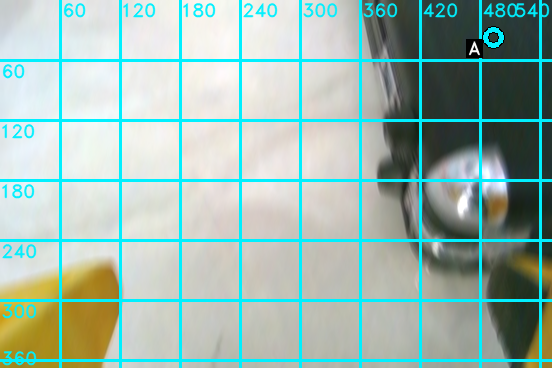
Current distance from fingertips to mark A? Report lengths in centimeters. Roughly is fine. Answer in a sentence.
I'd put it at 9 centimetres.
